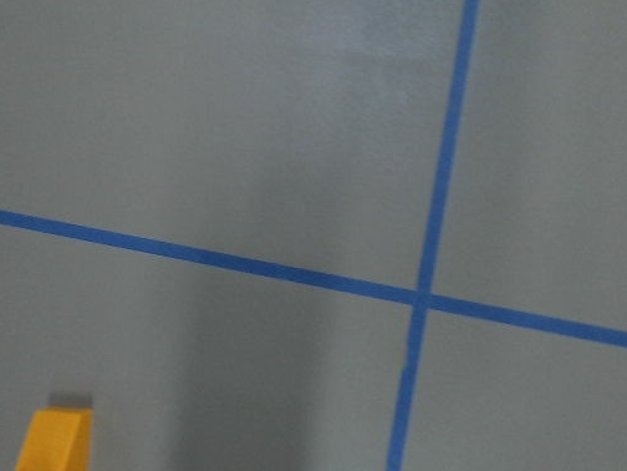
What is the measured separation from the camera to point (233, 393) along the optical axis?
1.254 ft

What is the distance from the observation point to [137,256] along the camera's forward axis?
15.58 inches

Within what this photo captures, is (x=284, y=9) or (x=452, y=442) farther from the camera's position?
(x=284, y=9)

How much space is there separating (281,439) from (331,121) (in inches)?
8.54

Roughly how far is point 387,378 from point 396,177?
13.4 cm

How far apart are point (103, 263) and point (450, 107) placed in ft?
0.86

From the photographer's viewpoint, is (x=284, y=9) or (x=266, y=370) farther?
(x=284, y=9)

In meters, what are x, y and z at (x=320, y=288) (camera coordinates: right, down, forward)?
(0.005, 0.036, 0.387)

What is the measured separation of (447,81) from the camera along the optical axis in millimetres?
400

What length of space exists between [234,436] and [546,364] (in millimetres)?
209

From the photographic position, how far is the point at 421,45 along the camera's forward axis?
40.3 cm

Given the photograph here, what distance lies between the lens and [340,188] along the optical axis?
0.40 metres

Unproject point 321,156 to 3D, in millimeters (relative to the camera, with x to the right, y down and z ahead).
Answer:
(6, -55, 398)

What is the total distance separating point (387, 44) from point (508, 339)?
0.22 metres

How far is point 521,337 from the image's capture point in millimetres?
378

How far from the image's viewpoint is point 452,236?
1.271ft

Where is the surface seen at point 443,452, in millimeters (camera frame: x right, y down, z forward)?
(84, 140, 372)

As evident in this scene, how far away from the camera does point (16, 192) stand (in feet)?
1.33

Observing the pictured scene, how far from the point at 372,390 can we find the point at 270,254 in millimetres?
113

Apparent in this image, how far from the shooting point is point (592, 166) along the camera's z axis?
1.274ft

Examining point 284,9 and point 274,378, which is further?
point 284,9
